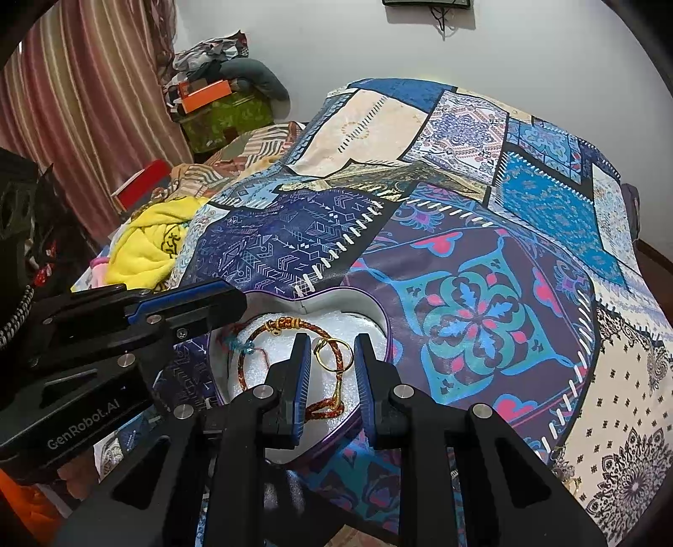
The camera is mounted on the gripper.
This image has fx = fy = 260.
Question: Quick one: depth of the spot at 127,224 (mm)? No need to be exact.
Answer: Roughly 640 mm

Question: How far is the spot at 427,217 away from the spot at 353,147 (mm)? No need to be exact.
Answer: Roughly 297 mm

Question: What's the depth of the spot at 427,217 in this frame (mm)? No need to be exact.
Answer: Roughly 201 mm

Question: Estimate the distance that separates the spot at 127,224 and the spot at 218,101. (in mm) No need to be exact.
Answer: Roughly 917 mm

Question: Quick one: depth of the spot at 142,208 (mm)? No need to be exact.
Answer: Roughly 730 mm

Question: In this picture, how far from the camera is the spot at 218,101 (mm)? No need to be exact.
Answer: Roughly 1089 mm

